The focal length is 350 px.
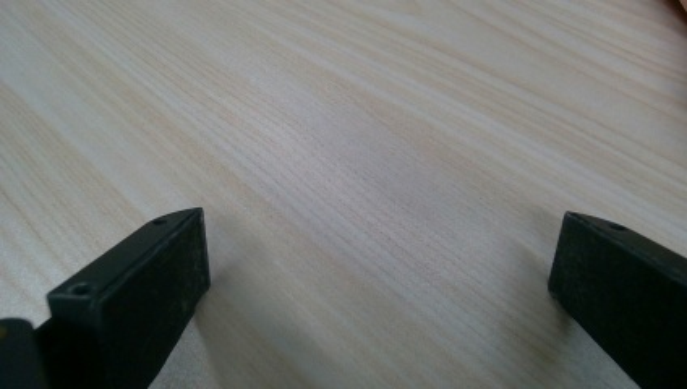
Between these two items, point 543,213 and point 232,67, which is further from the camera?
point 232,67

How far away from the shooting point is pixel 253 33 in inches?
5.66

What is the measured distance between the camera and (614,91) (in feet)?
0.425

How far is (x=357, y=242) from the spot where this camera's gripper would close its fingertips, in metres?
0.012

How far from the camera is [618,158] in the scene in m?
0.117

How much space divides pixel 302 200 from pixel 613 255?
78 millimetres

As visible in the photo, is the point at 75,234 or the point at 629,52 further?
the point at 629,52

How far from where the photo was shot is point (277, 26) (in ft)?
0.477

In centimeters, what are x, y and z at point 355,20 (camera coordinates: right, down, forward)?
(0.5, -7.3, 14.7)

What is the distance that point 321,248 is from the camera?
10.3 centimetres

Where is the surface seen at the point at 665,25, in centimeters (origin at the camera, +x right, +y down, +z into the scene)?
(13.3, -7.0, 14.6)

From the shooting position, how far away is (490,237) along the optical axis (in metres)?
0.104

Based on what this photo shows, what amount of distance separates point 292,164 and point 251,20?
2.91 inches

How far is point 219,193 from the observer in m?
0.111

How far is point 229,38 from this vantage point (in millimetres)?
143

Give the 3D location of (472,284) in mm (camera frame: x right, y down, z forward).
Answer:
(36, 25, 98)

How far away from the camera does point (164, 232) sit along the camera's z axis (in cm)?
6.4

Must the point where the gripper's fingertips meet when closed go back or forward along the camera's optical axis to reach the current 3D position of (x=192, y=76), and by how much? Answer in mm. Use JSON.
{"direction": "forward", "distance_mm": 21}

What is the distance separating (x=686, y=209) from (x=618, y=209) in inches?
0.82

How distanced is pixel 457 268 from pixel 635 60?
4.54 inches

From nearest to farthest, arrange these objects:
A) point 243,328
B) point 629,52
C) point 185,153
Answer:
1. point 243,328
2. point 185,153
3. point 629,52

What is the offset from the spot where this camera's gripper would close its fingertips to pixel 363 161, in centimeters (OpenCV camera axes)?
(-0.2, -1.7, 0.4)

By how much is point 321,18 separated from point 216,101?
58mm

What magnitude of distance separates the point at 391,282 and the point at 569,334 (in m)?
0.048

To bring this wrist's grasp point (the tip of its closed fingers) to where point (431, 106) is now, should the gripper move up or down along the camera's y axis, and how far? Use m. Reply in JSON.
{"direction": "up", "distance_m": 0.038}

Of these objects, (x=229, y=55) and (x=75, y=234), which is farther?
(x=229, y=55)

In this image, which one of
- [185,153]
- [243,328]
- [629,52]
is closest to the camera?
[243,328]
